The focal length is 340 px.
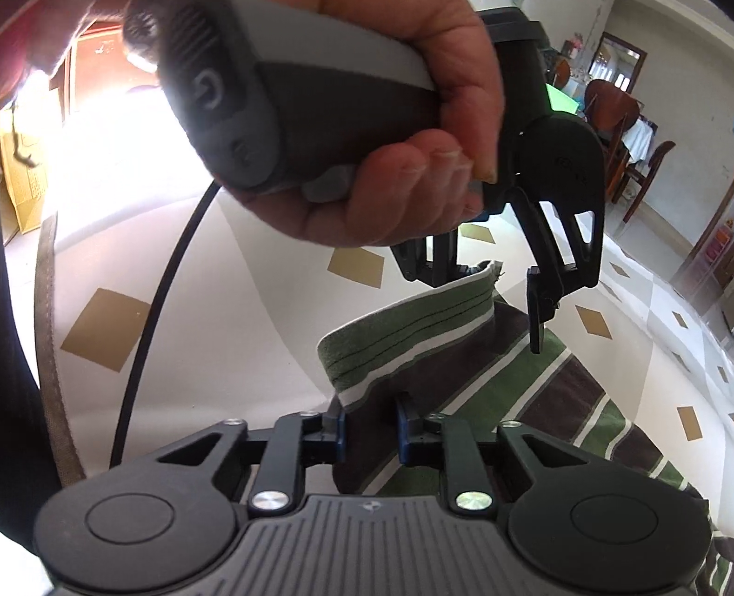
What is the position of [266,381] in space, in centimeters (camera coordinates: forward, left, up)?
(14.3, 4.3, -3.6)

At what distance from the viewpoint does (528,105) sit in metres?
0.112

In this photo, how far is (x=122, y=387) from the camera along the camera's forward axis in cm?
11.6

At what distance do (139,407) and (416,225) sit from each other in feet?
0.412

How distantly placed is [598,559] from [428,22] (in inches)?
4.76

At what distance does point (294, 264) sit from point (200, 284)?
0.060 metres

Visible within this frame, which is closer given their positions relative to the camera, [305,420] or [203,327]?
[305,420]

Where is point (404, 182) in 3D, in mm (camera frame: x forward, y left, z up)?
(77, -9, 27)

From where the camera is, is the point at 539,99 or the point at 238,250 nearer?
the point at 539,99

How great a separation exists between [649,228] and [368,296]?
356.0cm

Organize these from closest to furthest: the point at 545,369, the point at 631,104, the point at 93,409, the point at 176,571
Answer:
the point at 176,571, the point at 93,409, the point at 545,369, the point at 631,104

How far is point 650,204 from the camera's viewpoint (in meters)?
2.997

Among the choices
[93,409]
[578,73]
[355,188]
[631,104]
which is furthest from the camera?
[578,73]

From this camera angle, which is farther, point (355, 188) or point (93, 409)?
point (93, 409)

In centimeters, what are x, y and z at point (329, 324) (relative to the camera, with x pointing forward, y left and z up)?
(18.0, 1.9, -1.4)

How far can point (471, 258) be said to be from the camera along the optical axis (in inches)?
10.94

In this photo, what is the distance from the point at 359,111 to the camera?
6.5 cm

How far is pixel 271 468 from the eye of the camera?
66mm

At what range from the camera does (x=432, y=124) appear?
88mm

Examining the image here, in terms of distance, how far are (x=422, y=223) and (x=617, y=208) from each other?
3.216 meters

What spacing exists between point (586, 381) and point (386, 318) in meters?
0.160

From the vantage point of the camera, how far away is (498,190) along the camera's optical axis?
137 millimetres

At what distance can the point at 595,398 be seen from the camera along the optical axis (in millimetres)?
185
